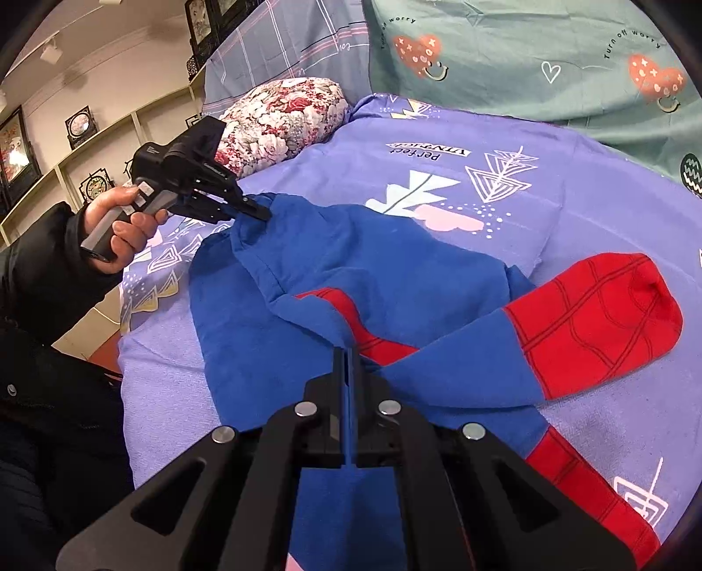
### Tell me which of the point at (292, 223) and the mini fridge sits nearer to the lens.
Not in the image.

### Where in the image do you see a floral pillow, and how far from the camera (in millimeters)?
(281, 119), 592 mm

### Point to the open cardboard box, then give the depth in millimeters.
No open cardboard box in this image.

